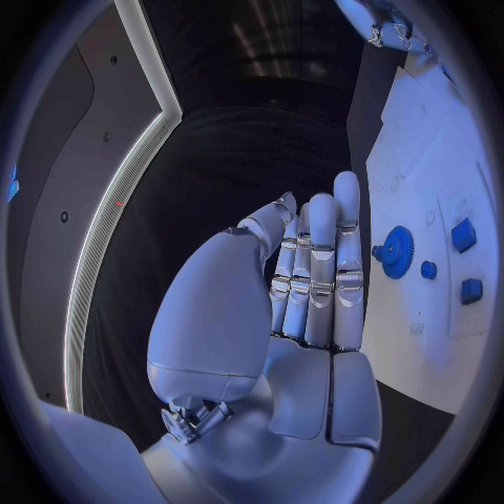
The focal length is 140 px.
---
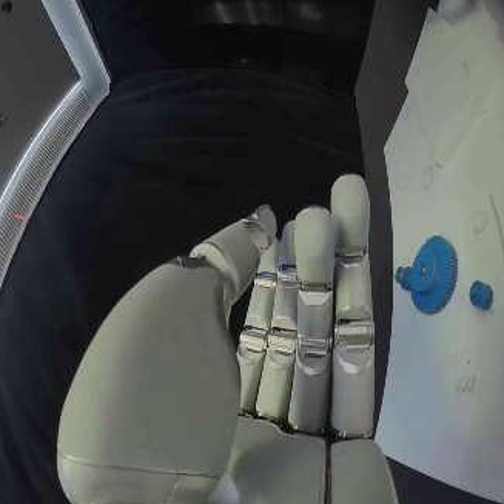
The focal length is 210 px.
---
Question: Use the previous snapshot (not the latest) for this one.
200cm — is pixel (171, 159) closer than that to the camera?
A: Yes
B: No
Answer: A

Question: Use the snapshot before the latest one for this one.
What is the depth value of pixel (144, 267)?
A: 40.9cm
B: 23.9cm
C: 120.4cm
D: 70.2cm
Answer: D

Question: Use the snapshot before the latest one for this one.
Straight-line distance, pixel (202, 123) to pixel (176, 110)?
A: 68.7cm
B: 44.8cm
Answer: B

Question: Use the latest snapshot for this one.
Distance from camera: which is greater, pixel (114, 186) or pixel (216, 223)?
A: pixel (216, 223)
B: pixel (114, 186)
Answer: B

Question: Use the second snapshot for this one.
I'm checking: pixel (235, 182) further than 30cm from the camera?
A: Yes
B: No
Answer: A

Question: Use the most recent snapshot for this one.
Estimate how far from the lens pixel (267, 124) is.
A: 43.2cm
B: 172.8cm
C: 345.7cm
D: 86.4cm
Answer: D

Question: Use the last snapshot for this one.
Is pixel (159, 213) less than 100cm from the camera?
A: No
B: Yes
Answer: B

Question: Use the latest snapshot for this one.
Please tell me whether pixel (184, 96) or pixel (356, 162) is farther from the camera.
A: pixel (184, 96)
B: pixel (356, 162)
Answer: A

